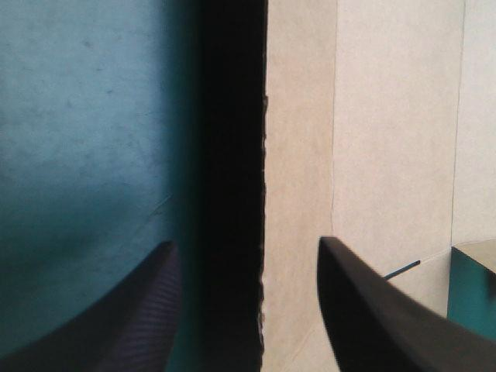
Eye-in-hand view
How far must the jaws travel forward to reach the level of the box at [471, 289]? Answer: Approx. 7.6 inches.
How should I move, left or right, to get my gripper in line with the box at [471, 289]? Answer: The box at [471, 289]? right.
